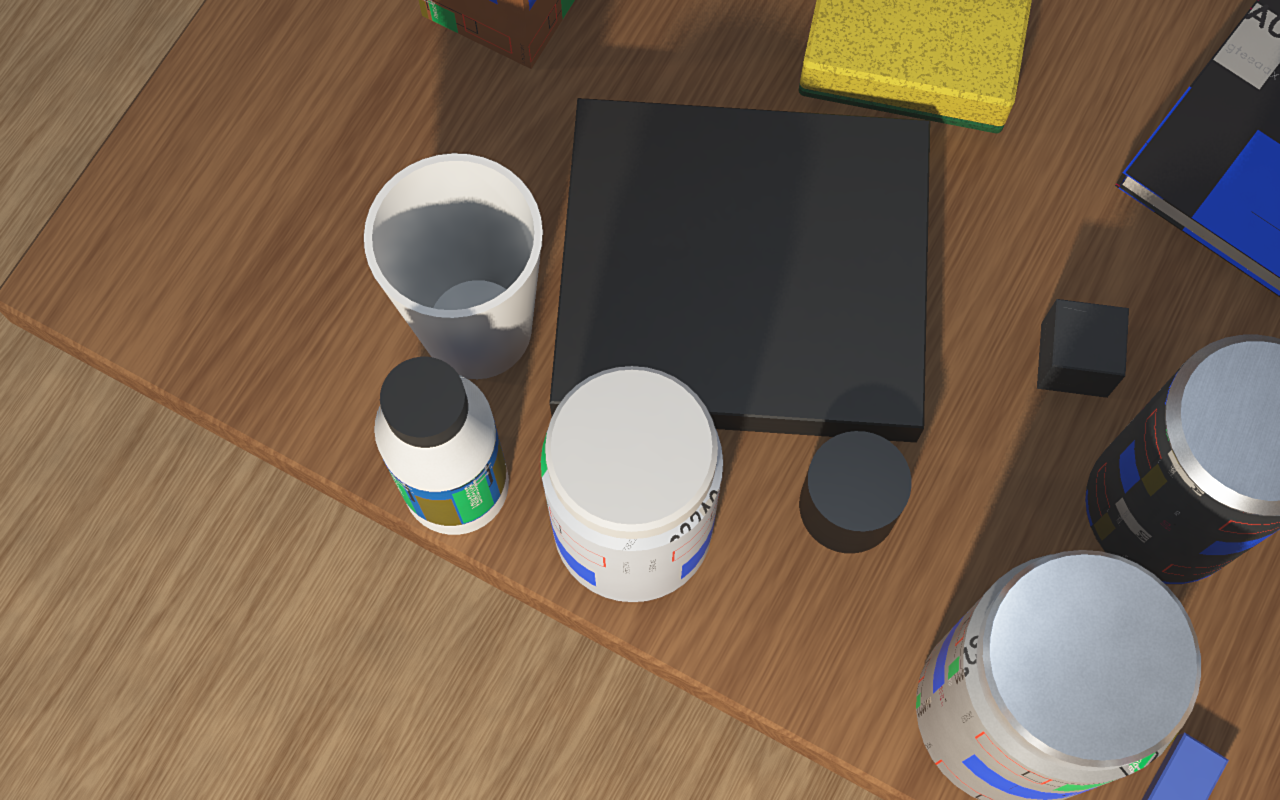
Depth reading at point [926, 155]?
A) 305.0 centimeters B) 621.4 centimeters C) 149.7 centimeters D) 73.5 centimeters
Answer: D) 73.5 centimeters
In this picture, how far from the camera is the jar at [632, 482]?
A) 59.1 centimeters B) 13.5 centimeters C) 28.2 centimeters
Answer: A) 59.1 centimeters
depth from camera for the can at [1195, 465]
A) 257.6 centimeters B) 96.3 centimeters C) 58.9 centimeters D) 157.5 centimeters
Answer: C) 58.9 centimeters
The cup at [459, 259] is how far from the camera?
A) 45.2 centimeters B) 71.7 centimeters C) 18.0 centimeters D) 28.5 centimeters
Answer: B) 71.7 centimeters
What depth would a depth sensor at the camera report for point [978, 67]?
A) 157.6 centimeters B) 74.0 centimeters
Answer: B) 74.0 centimeters
